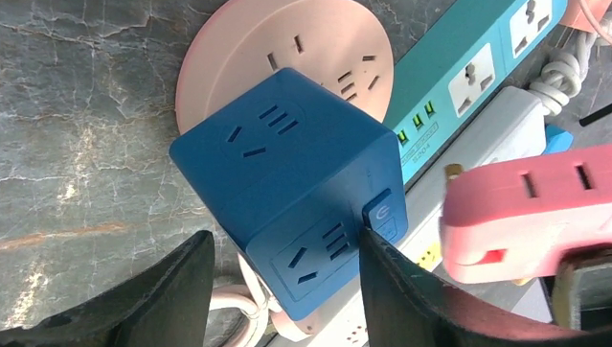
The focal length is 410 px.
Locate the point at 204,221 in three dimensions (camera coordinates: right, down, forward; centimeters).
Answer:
(-5.5, 2.6, 22.0)

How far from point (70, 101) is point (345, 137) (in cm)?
10.3

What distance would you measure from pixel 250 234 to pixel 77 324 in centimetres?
5.3

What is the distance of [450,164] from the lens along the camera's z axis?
1.037ft

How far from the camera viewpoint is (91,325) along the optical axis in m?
0.066

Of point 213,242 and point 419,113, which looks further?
point 419,113

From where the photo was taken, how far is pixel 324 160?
124mm

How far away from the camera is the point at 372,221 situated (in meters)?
0.139

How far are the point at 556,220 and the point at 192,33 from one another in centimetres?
14.1

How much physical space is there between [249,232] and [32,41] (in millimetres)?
98

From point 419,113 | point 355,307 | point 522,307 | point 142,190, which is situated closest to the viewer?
point 142,190

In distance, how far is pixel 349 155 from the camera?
4.83 inches

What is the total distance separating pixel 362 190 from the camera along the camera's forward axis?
13.1 cm

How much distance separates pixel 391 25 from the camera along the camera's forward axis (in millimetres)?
226

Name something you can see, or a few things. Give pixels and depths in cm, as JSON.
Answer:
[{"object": "round pink socket", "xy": [287, 50], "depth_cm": 15.9}, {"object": "blue cube", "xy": [287, 185], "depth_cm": 12.1}, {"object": "pink plug", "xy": [560, 210], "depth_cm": 10.4}]

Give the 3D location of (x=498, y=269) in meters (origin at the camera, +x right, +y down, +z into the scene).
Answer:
(0.062, 0.031, 0.135)

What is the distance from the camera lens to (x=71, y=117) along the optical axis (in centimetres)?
15.3

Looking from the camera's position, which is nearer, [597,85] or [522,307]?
[597,85]
